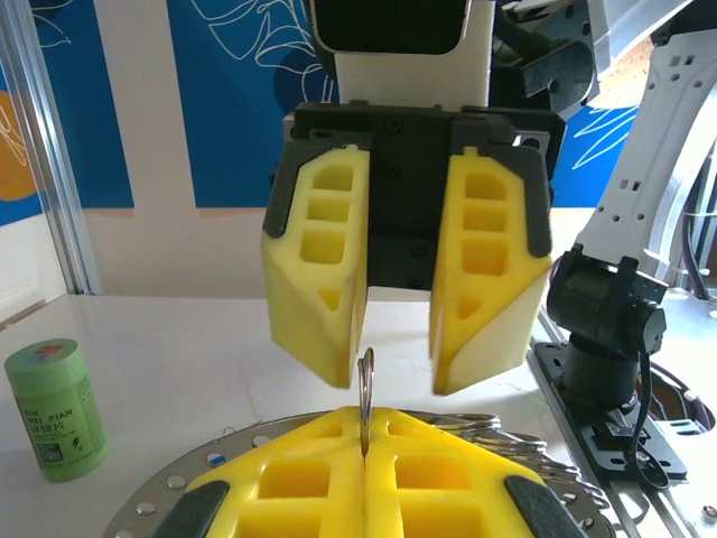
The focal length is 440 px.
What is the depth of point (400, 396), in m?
0.453
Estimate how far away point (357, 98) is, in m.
0.147
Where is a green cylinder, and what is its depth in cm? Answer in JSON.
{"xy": [46, 372], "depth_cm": 32.7}
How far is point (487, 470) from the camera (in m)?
0.066
